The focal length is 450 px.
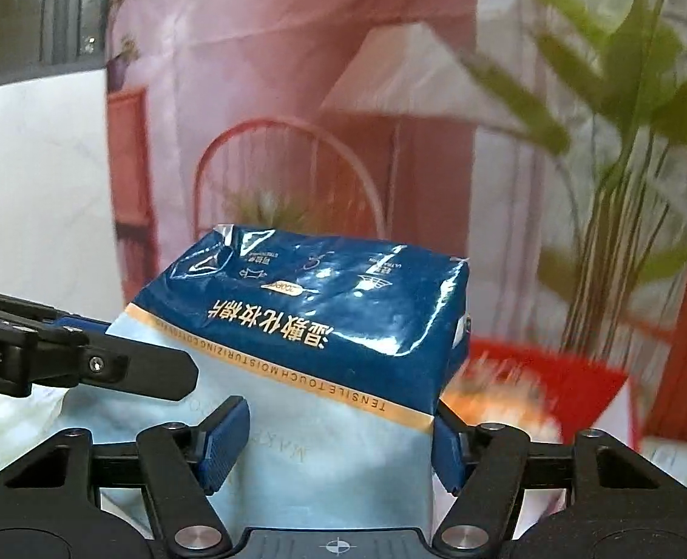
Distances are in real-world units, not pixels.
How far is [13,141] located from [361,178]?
959 millimetres

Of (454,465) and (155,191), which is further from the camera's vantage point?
(155,191)

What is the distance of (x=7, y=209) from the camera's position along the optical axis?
94.1 cm

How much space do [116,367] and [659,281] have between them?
0.539m

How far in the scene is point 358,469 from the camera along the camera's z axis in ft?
0.387

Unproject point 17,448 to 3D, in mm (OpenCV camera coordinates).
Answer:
(-366, 186, 385)

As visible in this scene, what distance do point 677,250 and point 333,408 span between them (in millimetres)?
490

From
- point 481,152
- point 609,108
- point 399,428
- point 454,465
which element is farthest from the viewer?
point 481,152

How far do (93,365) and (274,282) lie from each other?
70 mm

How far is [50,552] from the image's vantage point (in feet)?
0.142

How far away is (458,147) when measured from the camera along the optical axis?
1.771 feet

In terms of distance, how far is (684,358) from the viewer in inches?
17.05

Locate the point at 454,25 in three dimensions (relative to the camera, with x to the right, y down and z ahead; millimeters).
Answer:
(139, -318, 490)

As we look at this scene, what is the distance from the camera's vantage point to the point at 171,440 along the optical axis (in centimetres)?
8.5

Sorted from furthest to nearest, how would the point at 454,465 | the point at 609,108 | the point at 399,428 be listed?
the point at 609,108, the point at 399,428, the point at 454,465

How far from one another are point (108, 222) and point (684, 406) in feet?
4.306

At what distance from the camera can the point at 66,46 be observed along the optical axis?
1.045 metres

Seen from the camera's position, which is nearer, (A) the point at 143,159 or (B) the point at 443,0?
(B) the point at 443,0

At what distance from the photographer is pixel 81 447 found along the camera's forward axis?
0.075 metres

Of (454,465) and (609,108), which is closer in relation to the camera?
(454,465)

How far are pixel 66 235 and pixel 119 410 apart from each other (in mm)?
1152

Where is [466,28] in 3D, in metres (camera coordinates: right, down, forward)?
(0.152, -0.311, 0.484)

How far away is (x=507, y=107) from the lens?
490 millimetres
